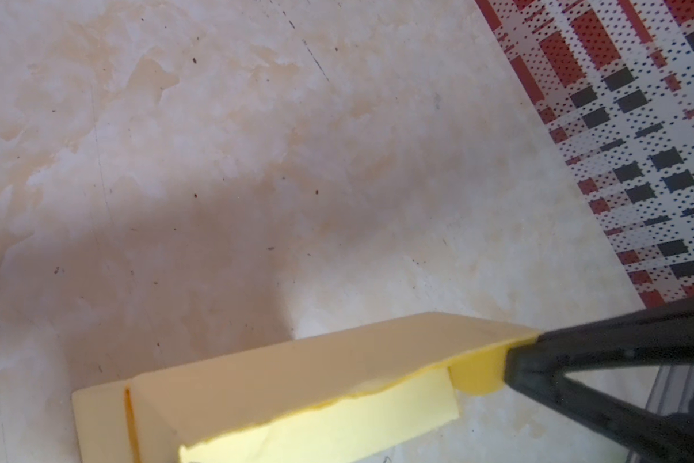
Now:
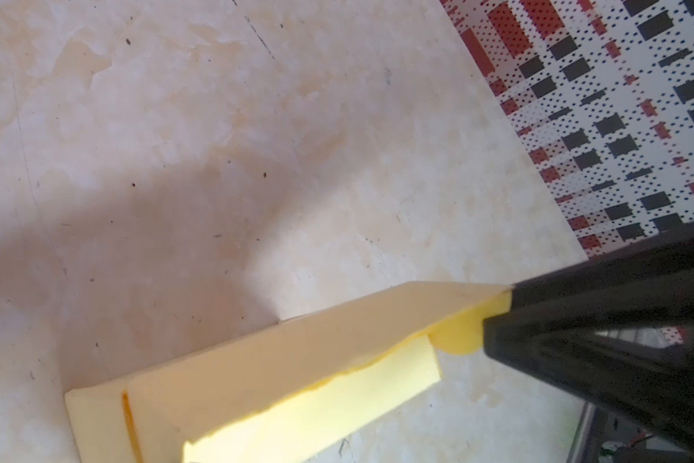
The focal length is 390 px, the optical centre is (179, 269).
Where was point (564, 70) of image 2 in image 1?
[618, 101]
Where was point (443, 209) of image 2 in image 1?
[489, 235]
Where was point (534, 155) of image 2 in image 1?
[583, 185]
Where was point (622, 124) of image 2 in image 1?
[680, 158]
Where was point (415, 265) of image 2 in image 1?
[460, 289]
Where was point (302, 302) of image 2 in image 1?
[349, 317]
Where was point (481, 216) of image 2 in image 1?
[527, 244]
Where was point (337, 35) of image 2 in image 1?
[389, 60]
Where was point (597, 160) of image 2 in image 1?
[650, 194]
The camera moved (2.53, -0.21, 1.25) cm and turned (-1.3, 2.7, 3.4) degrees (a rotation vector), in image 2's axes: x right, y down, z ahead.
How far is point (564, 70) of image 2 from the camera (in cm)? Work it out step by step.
Match in image 1: (618, 101)
Lens distortion: small, but non-square pixels can throw off triangulation
Estimated depth ≈ 50.1 cm
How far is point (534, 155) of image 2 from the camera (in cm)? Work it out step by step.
Match in image 1: (583, 185)
Lens distortion: small, but non-square pixels can throw off triangulation
Estimated depth ≈ 56.1 cm
